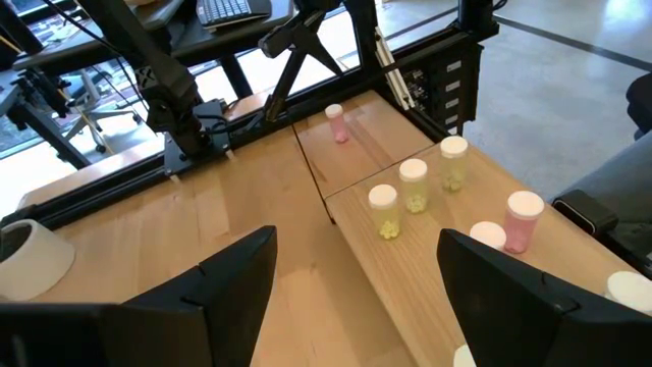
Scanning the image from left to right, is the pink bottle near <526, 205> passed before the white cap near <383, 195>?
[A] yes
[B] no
B
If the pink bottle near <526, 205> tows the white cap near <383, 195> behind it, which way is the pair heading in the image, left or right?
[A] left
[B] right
B
